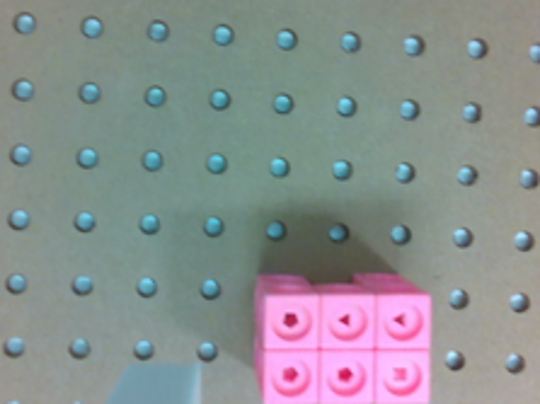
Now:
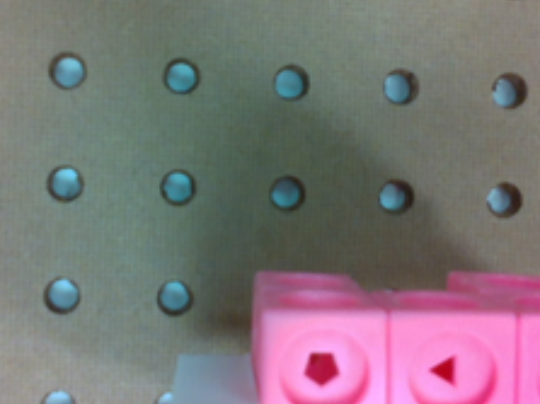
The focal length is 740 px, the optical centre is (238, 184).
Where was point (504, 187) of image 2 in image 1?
[402, 227]
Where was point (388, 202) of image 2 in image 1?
[334, 235]
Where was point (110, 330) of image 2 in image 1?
[173, 307]
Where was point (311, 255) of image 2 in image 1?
[289, 266]
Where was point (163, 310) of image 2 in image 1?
[203, 296]
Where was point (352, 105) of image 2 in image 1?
[314, 180]
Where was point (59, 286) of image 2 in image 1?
[144, 282]
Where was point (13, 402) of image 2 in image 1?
[118, 347]
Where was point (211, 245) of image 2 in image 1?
[232, 260]
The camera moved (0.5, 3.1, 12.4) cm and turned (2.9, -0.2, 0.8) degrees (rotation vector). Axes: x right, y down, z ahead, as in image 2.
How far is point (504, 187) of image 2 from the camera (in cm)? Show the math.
Same point in image 1: (402, 227)
Lens distortion: small
Corrected for the turn = (402, 227) rotated by (-2.9, 0.2, -0.8) degrees = (406, 262)
Parallax in x = 406 − 504 = -98 px
Pixels from centre = 406 − 238 = 168 px
Depth = (focal length × move right − pixels from centre × move ahead) / parallax = (740 × 0.5 − 168 × 12.4) / (-98) = (370 − 2083.2) / (-98) = -1713.2 / (-98) = 17.5 cm
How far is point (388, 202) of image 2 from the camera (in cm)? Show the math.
Same point in image 1: (334, 235)
Lens distortion: small
Corrected for the turn = (334, 235) rotated by (-2.9, 0.2, -0.8) degrees = (338, 271)
Parallax in y = 271 − 202 = 69 px
Pixels from centre = 271 − 184 = 87 px
Depth = (focal length × move down − pixels from centre × move ahead) / parallax = (740 × 3.1 − 87 × 12.4) / 69 = (2294 − 1078.8) / 69 = 1215.2 / 69 = 17.6 cm
